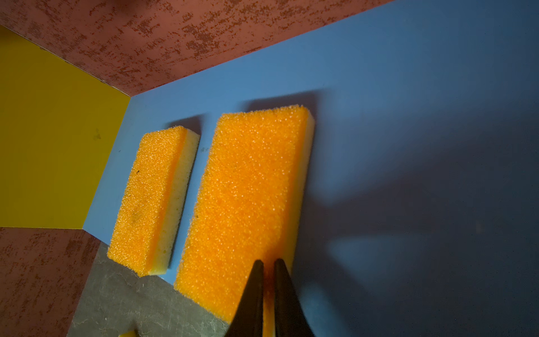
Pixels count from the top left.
Prompt: From the gripper's perspective, how far above or below its aim is the blue shelf board at pixel (378, 102)? Tell me briefly.
Response: A correction of 6.8 cm up.

Prompt: left or right for the blue shelf board at pixel (378, 102)
Tell me briefly.
Response: Going by the photo, right.

Prompt: What is the forward (approach-axis) distance from the jaw tips to the blue shelf board at pixel (378, 102)? Tell me briefly.
Response: Still 5.1 cm.

